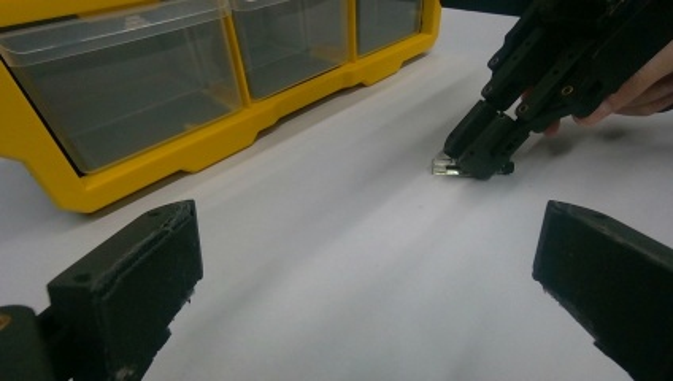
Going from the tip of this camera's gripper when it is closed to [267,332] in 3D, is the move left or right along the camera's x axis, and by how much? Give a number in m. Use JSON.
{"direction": "left", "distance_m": 0.041}

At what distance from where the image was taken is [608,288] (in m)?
0.07

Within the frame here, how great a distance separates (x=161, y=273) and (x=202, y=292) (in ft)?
0.35

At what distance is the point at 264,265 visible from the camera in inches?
7.19

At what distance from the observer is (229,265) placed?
0.603 feet

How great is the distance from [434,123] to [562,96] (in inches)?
4.53

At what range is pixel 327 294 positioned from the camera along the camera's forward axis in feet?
0.55

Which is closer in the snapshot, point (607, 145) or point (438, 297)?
point (438, 297)

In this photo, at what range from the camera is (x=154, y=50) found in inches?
7.98

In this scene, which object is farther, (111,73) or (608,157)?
(608,157)

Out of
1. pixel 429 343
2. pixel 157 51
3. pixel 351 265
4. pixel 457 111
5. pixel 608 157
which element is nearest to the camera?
pixel 429 343

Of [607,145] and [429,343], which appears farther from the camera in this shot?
[607,145]

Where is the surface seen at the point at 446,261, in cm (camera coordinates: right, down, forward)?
(5.8, 3.7, 17.9)

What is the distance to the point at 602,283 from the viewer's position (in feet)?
0.22

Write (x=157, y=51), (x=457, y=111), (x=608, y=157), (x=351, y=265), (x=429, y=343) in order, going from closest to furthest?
(x=429, y=343), (x=351, y=265), (x=157, y=51), (x=608, y=157), (x=457, y=111)

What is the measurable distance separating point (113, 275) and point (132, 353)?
0.055ft

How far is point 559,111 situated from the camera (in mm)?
185

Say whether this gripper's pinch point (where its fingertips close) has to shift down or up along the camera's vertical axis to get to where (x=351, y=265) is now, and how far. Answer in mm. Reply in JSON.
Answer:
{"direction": "down", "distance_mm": 32}

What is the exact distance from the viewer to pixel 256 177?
0.24 metres

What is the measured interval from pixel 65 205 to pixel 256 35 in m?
0.16

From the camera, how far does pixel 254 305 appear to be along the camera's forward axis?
165 millimetres

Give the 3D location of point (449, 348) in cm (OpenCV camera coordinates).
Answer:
(4.8, 6.7, 14.5)

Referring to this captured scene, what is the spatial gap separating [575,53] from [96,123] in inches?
10.52

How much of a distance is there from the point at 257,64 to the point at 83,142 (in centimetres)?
12.5

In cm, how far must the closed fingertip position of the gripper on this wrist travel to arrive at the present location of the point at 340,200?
10.6

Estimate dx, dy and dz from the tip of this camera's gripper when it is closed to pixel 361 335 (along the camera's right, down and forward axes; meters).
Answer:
(0.001, 0.056, 0.038)

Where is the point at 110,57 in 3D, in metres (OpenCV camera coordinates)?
(-0.125, -0.074, 0.189)
